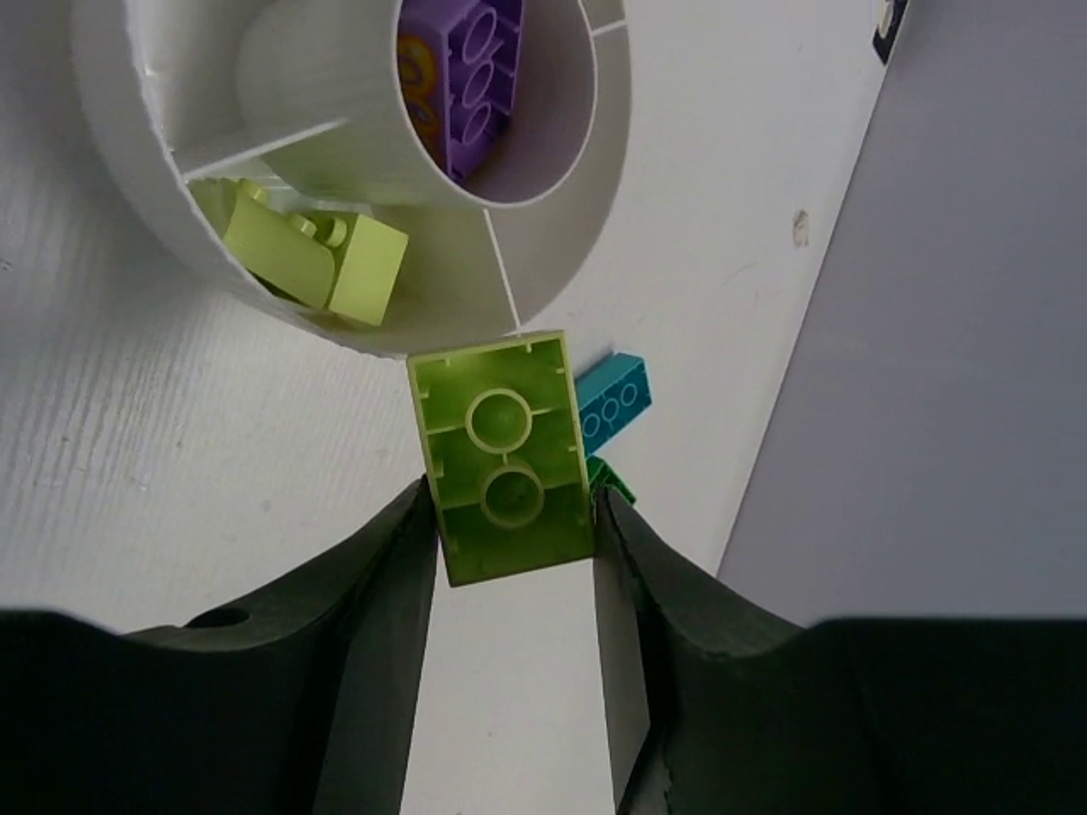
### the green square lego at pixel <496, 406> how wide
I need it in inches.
1.2 in.

